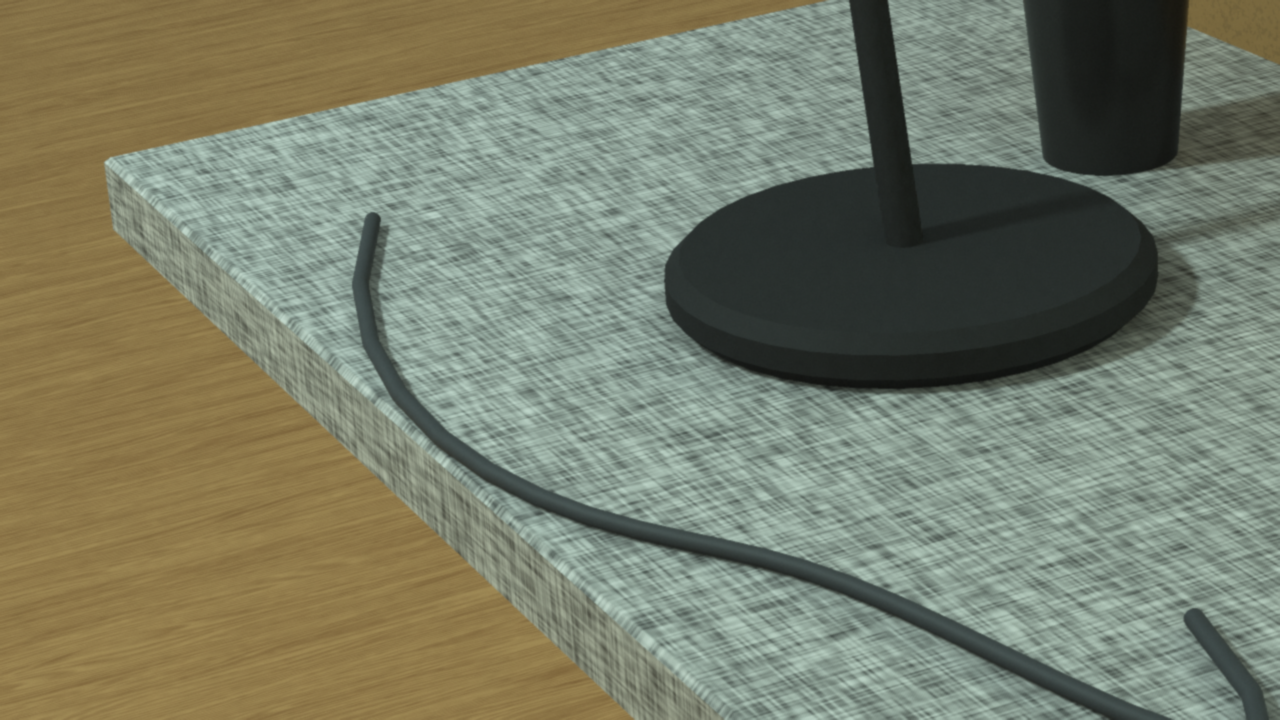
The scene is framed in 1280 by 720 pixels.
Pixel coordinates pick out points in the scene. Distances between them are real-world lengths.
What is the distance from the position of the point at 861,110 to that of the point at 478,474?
1.057 ft

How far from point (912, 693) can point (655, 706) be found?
7.6cm

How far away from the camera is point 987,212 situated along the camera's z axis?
46.87 inches

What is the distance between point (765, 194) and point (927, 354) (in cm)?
13.6

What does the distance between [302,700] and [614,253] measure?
1311 mm

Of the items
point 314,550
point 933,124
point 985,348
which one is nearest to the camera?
point 985,348

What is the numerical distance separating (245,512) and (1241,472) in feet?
5.902

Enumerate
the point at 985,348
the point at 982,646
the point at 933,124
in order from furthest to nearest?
1. the point at 933,124
2. the point at 985,348
3. the point at 982,646

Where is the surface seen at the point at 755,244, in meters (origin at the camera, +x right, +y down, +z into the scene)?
(0.036, -0.036, 1.180)

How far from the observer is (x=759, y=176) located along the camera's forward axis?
1.288 meters

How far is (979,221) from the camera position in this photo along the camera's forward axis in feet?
3.883

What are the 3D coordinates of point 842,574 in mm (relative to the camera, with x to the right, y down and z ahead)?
(53, 57, 989)

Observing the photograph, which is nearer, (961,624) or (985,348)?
(961,624)

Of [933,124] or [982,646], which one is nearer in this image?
[982,646]

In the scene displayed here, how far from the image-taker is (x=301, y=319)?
1198 millimetres

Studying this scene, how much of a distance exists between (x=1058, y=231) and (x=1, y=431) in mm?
1893

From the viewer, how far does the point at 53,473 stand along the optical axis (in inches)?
113.00

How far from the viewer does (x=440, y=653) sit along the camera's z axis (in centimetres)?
254.5

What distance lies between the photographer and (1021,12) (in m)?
1.433

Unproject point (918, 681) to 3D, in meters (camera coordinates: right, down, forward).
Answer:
(0.070, 0.081, 0.943)

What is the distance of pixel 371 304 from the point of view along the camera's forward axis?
1194 millimetres

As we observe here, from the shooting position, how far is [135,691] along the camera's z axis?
2527 mm

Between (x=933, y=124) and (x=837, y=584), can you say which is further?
(x=933, y=124)
